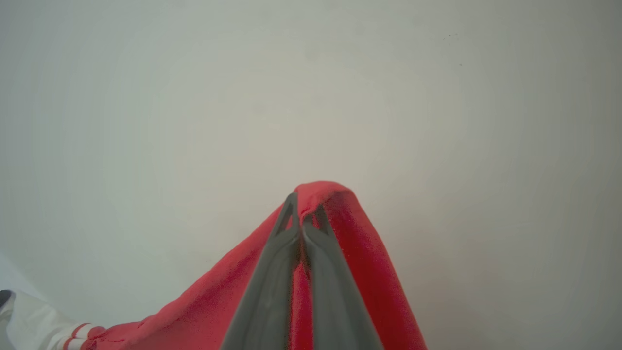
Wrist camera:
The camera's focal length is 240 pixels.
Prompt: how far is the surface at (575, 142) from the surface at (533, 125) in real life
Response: The Euclidean distance from the surface at (533, 125) to the surface at (575, 142) measures 40 mm.

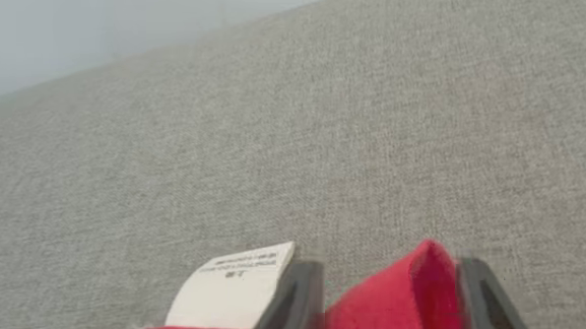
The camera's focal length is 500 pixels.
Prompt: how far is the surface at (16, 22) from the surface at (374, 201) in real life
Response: The Euclidean distance from the surface at (374, 201) to the surface at (16, 22) measures 423 mm.

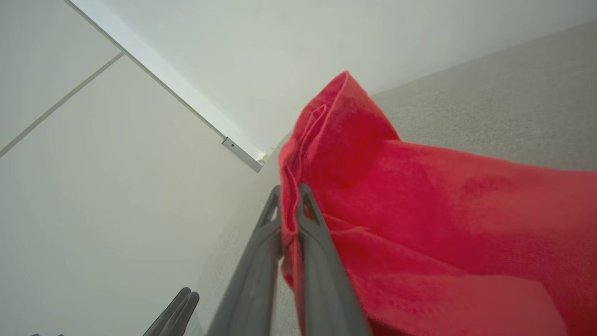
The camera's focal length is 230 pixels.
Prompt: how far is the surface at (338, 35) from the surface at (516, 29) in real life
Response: The Euclidean distance from the surface at (516, 29) to the surface at (338, 35) measures 318 mm.

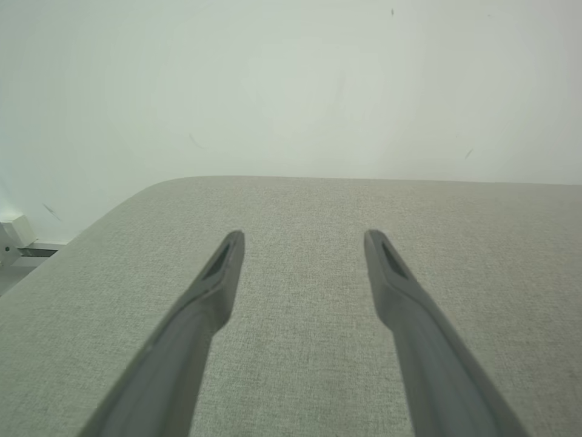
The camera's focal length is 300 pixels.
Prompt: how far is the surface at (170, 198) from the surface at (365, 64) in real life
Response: The Euclidean distance from the surface at (365, 64) to the surface at (170, 198) measures 427 mm.

